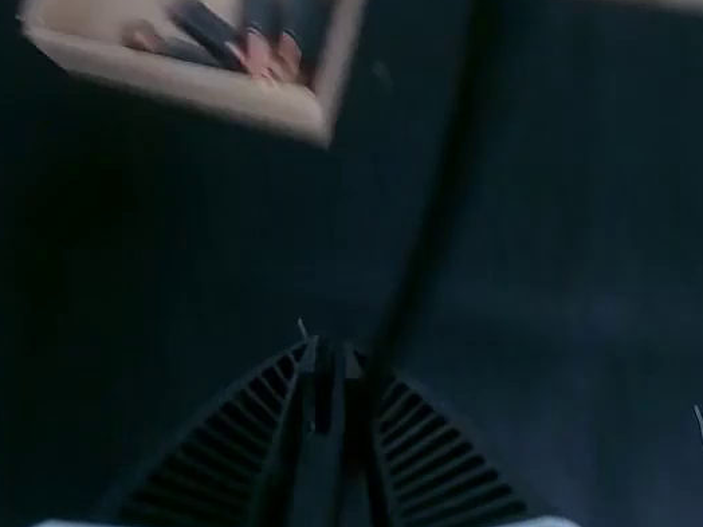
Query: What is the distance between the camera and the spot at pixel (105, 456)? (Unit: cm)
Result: 31.7 centimetres
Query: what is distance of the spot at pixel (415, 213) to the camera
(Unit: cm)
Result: 32.9 centimetres
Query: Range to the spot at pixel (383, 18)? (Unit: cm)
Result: 35.2 centimetres
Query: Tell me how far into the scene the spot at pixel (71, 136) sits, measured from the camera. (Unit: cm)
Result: 35.0 centimetres
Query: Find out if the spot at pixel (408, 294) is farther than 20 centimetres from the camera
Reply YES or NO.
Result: YES
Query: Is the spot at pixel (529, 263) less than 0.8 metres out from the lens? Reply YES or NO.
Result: YES
